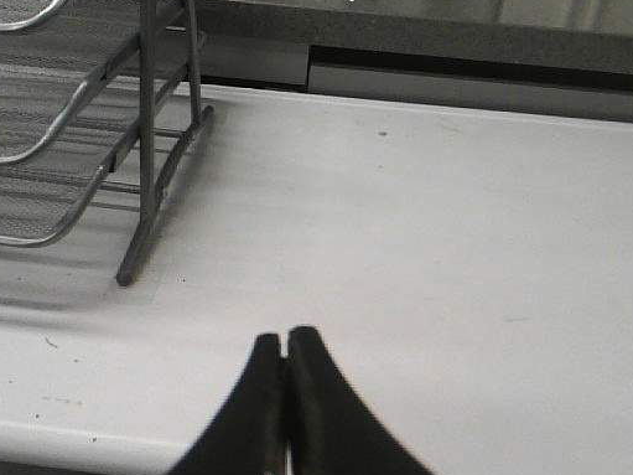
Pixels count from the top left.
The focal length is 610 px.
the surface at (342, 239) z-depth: 446mm
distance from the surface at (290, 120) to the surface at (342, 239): 207mm
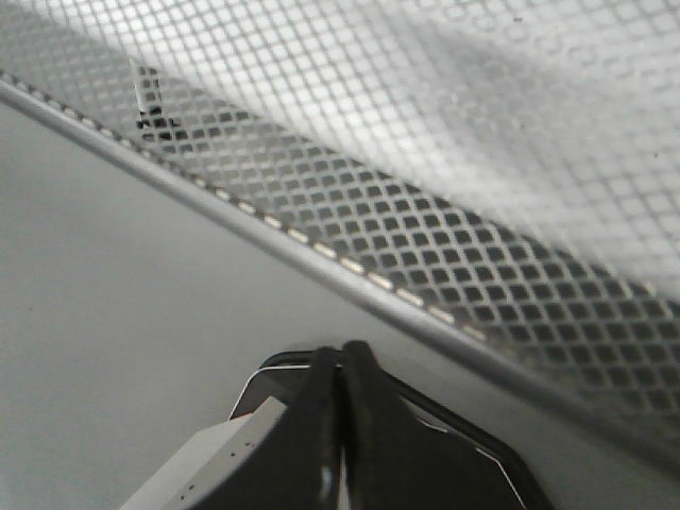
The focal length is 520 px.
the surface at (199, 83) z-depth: 231mm
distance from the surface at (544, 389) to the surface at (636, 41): 124mm
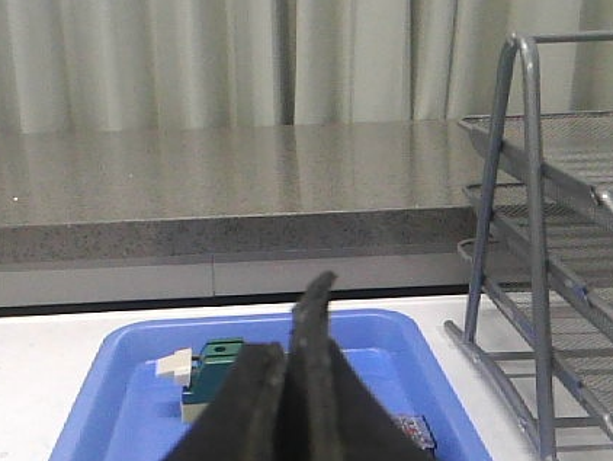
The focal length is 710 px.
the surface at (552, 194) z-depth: 448mm
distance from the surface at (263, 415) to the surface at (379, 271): 666mm
